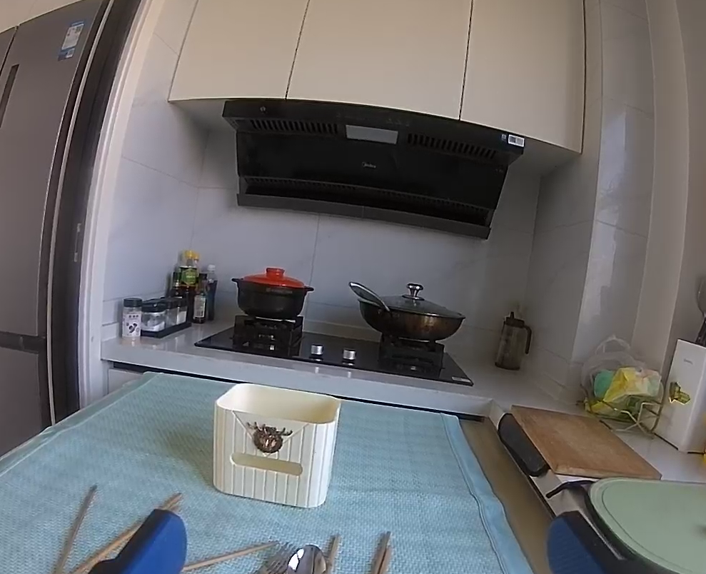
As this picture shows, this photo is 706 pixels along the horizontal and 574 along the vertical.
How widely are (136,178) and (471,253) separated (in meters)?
1.140

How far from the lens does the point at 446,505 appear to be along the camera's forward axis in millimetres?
574

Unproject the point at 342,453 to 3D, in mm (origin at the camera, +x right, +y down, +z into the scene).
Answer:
(-19, 285, 718)

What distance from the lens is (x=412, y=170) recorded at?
1394 millimetres

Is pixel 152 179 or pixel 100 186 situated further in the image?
pixel 152 179

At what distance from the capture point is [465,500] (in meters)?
0.598

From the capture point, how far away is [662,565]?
12.26 inches

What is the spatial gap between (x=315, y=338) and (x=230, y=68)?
92.4cm

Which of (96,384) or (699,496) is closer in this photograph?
(699,496)

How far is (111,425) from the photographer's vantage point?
67.8cm

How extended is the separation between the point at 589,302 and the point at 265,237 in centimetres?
110.4

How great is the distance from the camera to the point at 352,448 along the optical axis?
0.747 meters

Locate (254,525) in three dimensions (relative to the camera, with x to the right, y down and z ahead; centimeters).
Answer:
(-12.3, 28.2, 46.6)

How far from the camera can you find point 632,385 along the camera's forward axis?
0.838m

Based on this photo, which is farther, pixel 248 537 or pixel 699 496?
pixel 699 496

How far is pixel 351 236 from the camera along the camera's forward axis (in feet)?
5.190

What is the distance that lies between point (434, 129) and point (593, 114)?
0.486m

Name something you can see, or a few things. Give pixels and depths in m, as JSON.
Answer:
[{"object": "wooden cutting board", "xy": [575, 450], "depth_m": 0.643}, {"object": "knife block", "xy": [702, 395], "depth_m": 0.738}, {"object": "cream utensil holder", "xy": [275, 444], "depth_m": 0.523}, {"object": "green lid", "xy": [700, 531], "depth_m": 0.376}]
